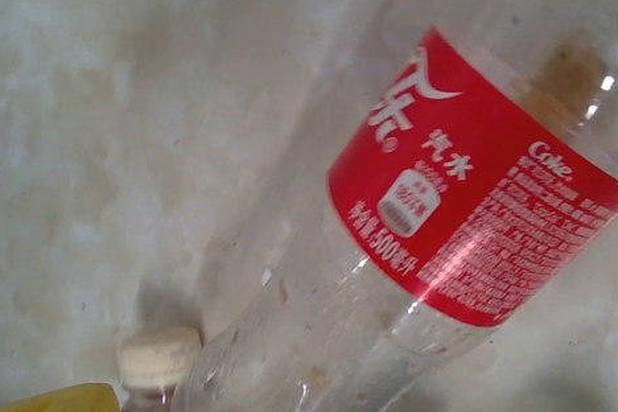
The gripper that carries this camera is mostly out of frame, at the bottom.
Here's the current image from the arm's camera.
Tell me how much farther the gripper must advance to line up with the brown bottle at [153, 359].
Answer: 9.3 cm
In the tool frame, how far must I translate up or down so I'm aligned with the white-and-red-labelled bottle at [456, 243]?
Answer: up by 2.0 cm
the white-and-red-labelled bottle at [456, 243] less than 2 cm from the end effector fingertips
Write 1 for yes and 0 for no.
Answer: 0
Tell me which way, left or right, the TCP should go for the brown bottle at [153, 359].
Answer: left
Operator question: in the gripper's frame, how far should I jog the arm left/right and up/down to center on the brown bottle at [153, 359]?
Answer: left by 8.6 cm, down by 7.1 cm
